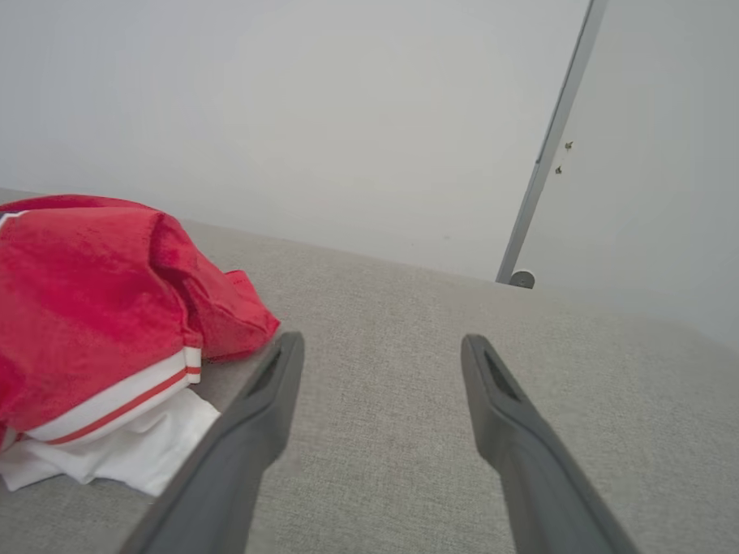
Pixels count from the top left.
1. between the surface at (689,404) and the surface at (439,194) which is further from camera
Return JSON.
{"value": "surface at (439,194)"}
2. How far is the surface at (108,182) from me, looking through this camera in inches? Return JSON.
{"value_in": 26.8}
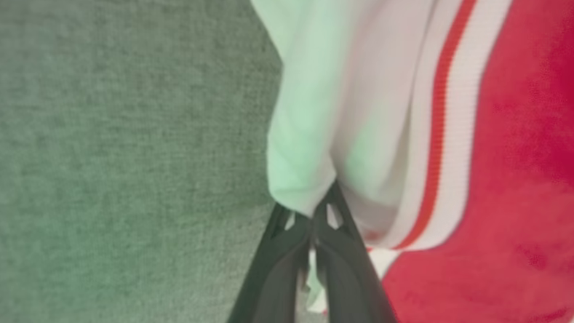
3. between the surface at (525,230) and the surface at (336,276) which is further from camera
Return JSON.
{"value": "surface at (525,230)"}
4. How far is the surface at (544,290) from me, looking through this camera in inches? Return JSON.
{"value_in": 4.7}
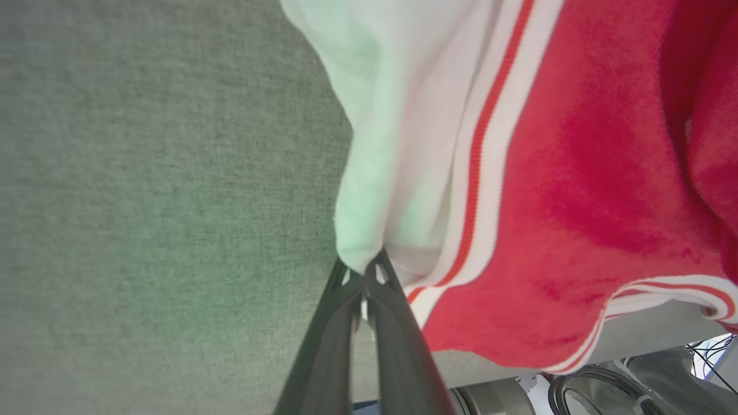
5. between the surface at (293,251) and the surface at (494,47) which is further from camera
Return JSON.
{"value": "surface at (293,251)"}
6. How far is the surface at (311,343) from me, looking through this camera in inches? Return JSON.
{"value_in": 2.4}
